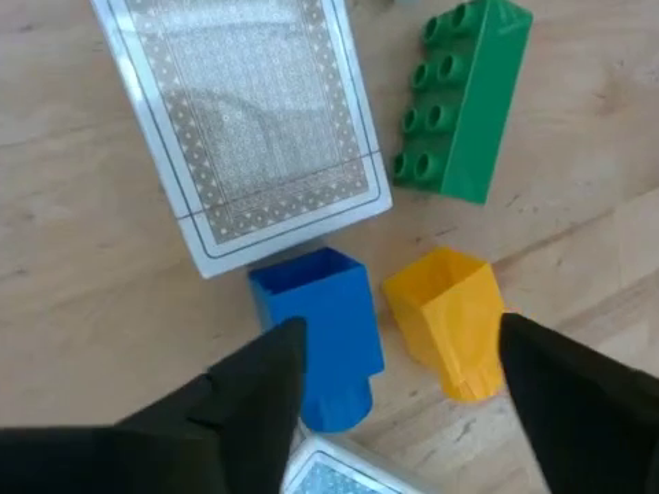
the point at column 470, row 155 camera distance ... 14.2 centimeters
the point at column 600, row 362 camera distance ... 7.3 centimeters
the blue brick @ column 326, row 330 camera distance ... 13.5 centimeters
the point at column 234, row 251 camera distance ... 13.3 centimeters
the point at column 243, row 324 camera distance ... 15.8 centimeters
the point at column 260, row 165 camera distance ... 13.2 centimeters
